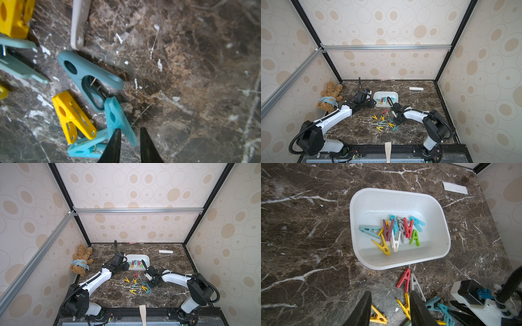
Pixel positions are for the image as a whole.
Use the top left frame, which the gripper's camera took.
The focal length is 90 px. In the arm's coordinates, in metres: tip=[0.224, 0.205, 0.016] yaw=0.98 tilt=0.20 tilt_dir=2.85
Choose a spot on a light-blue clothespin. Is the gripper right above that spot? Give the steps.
Light-blue clothespin: at (116, 117)
Where the gripper would land: (130, 133)
Offset right in the picture ≈ -0.012 m
Offset up in the picture ≈ 0.021 m
Picture right, in the arm's axes = (cos(yaw), sin(yaw)) = (cos(0.98), sin(0.98)) = (0.557, 0.830)
Picture up, in the arm's axes = (-sin(yaw), cos(yaw)) = (-0.830, 0.557)
Move = offset right * picture right + offset up * picture up = -0.012 * (0.557, 0.830) + 0.021 * (-0.830, 0.557) = (-0.024, 0.002) m
Goal = tip + move = (0.224, 0.205) + (-0.024, 0.002) = (0.200, 0.207) m
Distance to move = sqrt((-0.024)^2 + 0.002^2) = 0.024 m
Lined up (within 0.02 m)? 0.024 >= 0.02, so no
